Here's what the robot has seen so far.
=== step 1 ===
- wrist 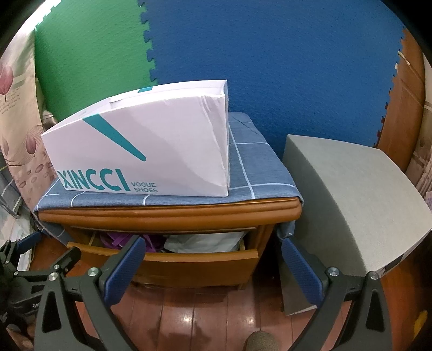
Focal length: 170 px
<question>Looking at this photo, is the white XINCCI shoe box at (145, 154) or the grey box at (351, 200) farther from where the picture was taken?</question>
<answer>grey box</answer>
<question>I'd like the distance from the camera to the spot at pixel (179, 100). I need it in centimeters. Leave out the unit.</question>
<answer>12.5</answer>
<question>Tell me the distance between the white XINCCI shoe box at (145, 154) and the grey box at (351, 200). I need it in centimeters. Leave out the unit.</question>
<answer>31.2</answer>
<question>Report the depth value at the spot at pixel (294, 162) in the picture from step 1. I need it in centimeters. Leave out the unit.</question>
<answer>36.9</answer>
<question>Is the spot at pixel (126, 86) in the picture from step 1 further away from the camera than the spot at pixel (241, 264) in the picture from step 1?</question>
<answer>yep</answer>
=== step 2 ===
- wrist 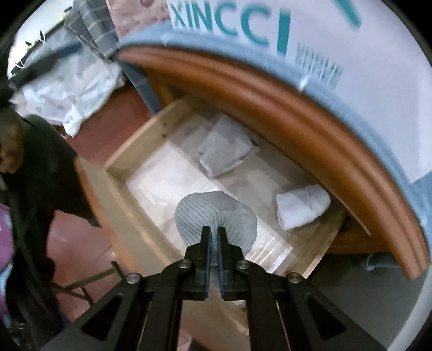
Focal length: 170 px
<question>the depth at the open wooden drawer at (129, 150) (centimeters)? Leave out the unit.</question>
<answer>27.4</answer>
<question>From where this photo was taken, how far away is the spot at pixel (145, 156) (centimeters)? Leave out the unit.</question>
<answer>31.6</answer>
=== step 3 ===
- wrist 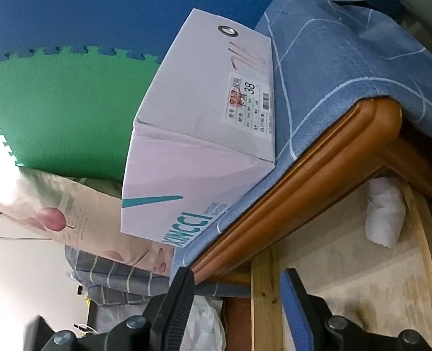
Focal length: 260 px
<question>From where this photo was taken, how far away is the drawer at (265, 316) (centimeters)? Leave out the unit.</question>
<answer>42.3</answer>
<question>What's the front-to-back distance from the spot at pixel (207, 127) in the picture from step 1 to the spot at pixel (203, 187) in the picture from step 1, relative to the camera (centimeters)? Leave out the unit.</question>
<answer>4.3</answer>
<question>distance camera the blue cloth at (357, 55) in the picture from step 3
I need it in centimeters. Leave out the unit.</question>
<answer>14.0</answer>
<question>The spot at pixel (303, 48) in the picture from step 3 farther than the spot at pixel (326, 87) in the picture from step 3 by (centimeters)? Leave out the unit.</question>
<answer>5.3</answer>
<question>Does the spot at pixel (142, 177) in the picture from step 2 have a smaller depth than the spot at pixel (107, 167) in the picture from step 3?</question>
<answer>yep</answer>
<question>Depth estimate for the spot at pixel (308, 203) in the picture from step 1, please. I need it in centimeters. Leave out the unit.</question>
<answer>30.2</answer>
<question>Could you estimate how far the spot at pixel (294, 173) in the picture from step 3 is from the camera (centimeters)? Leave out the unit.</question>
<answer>17.0</answer>
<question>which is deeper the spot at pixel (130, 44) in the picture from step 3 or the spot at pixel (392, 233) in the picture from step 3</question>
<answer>spot at pixel (130, 44) in the picture from step 3</answer>
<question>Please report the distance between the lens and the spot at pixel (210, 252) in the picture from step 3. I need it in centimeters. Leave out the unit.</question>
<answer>29.2</answer>
